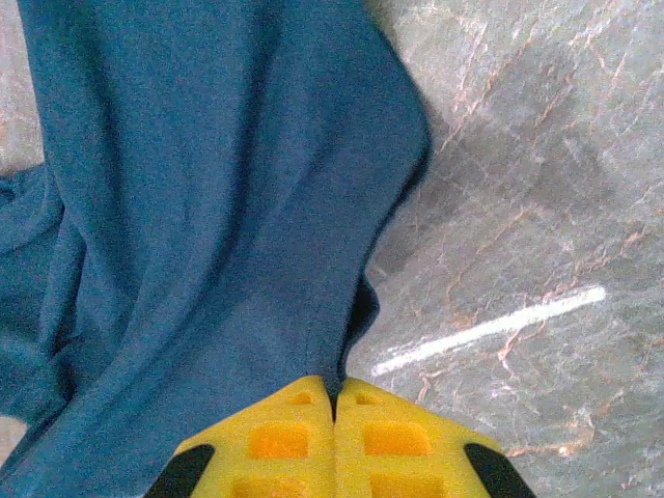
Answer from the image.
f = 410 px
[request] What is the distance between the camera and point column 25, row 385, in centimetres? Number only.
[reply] 35.9
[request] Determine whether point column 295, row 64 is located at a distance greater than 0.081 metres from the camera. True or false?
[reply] True.
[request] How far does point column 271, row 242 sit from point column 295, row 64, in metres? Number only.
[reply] 0.097
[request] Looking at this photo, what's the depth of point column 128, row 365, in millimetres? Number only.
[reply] 277
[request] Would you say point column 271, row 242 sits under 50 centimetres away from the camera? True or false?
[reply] True.
